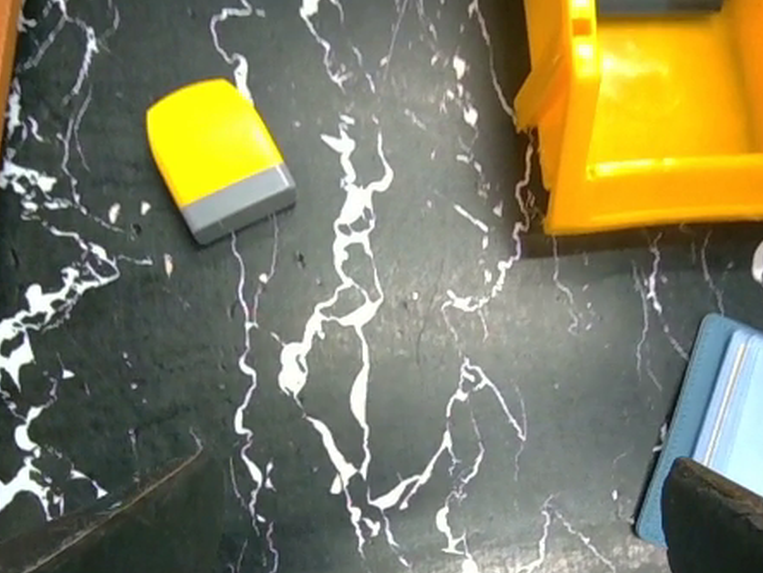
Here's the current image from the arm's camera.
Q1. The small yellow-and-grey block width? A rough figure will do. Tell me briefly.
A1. Close to 0.04 metres.

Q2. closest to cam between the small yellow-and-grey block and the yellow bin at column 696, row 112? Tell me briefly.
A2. That's the small yellow-and-grey block.

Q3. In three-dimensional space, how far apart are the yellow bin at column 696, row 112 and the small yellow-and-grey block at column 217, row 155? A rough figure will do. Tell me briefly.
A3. About 0.21 metres, straight-line.

